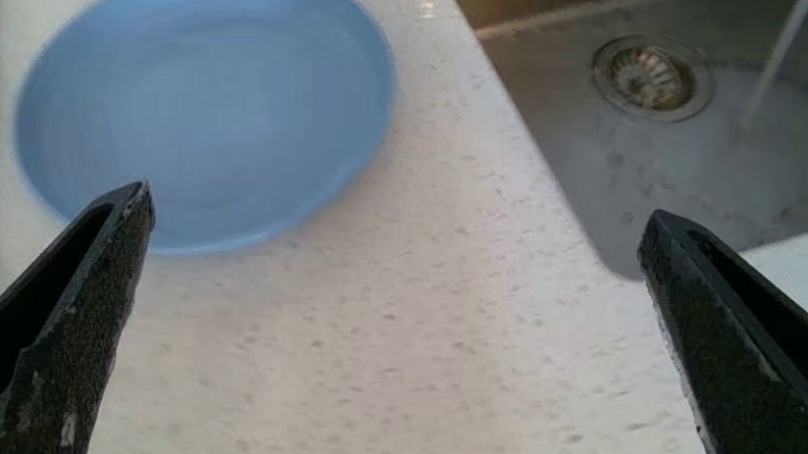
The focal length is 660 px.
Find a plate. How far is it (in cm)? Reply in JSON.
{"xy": [204, 99], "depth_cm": 37.0}
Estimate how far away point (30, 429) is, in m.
0.077
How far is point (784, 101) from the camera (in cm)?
63.7
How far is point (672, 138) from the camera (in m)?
0.625
